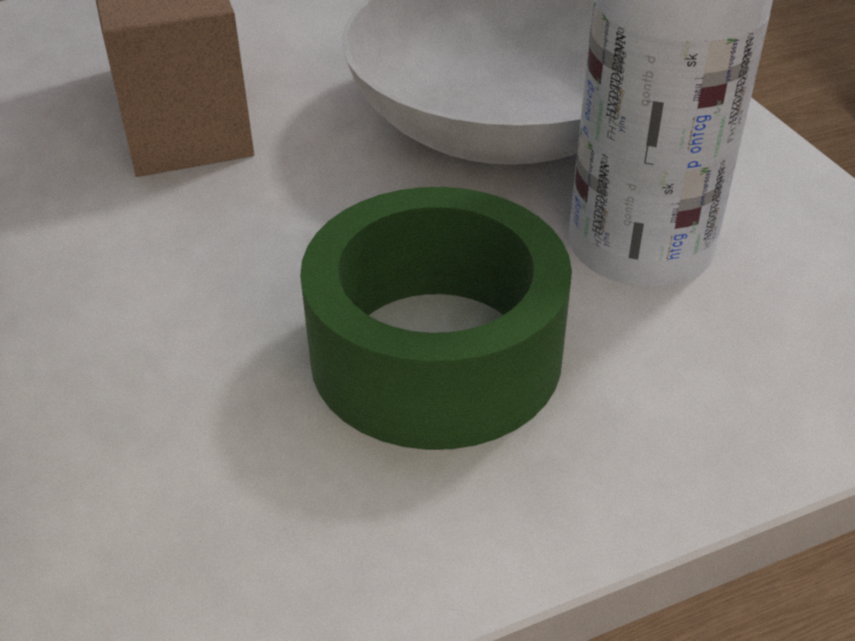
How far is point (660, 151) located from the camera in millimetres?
426

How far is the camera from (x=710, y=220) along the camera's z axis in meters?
0.459

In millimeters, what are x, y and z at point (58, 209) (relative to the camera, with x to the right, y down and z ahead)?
(-181, -54, 520)

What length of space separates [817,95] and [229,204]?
1.886m

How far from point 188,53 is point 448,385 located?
0.229 meters

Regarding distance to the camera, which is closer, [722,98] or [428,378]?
[428,378]

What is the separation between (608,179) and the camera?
447 millimetres

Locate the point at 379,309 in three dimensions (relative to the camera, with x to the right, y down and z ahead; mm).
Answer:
(-21, -5, 465)

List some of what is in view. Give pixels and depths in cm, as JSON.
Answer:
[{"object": "box", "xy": [177, 82], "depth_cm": 51.2}, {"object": "bowl", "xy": [475, 73], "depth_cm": 60.5}]

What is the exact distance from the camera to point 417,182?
1.756ft

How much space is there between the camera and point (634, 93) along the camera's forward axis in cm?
41.4

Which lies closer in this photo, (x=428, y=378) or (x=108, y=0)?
(x=428, y=378)

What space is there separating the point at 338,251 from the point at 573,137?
0.460 feet

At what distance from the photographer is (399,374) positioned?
1.246 feet

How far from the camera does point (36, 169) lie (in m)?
0.546

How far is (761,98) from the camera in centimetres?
213.2

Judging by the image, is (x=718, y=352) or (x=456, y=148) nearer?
(x=718, y=352)

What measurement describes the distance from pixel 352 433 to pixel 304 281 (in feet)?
0.203
